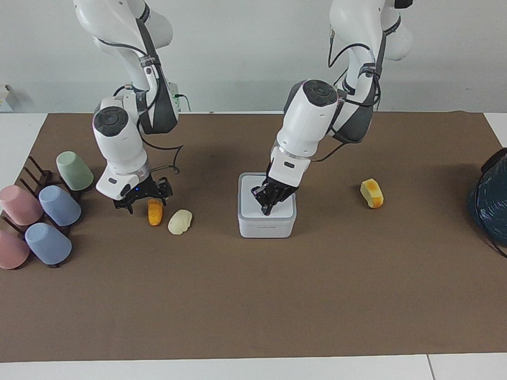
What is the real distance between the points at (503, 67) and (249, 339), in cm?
203.0
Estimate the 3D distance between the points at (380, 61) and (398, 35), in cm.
44.5
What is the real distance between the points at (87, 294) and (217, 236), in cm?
35.0
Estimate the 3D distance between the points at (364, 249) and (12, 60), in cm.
190.3
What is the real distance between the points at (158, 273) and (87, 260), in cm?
19.6
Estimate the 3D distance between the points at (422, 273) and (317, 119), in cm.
55.5
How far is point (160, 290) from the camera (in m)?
0.863
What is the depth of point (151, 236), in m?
0.950
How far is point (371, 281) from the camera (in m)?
0.889
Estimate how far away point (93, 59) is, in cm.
175.6
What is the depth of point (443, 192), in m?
1.054
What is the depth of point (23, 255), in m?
0.873
